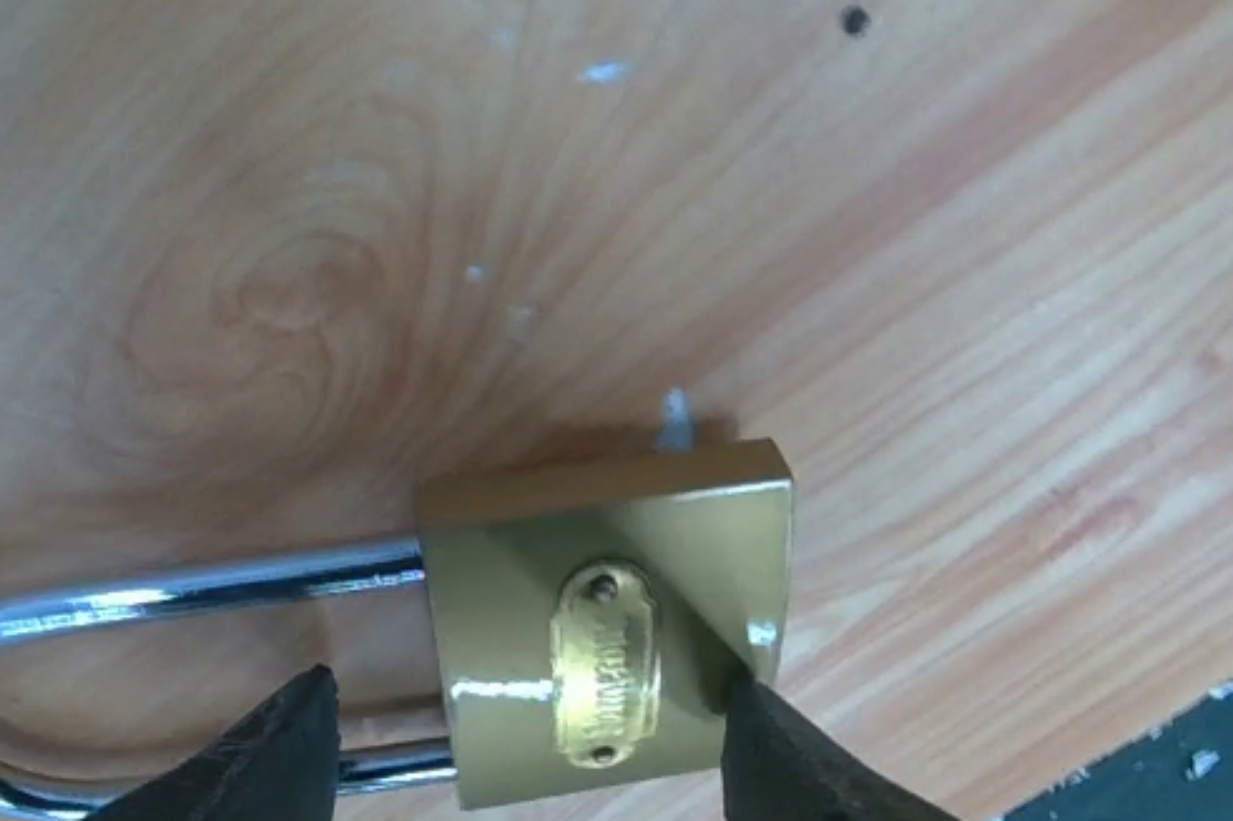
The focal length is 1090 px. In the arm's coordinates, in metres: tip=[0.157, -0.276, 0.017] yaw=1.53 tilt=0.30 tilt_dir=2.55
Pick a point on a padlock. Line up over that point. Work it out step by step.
Padlock: at (596, 568)
Spot straight below the gripper: (529, 694)
Error right in the image ≈ 0.007 m
Error up in the image ≈ 0.026 m
Image right, in the arm's axes = (cos(yaw), sin(yaw)) = (cos(1.53), sin(1.53)) = (0.041, 0.999)
Image up, in the arm's axes = (-sin(yaw), cos(yaw)) = (-0.999, 0.041)
Move = error right × image right + error up × image up = 0.007 × (0.041, 0.999) + 0.026 × (-0.999, 0.041) = (-0.026, 0.008) m
New position = tip + move = (0.157, -0.276) + (-0.026, 0.008) = (0.131, -0.268) m
Distance to move = √((-0.026)² + 0.008²) = 0.027 m
Lined up before the move (within 0.02 m)? 0.027 ≥ 0.02, so no
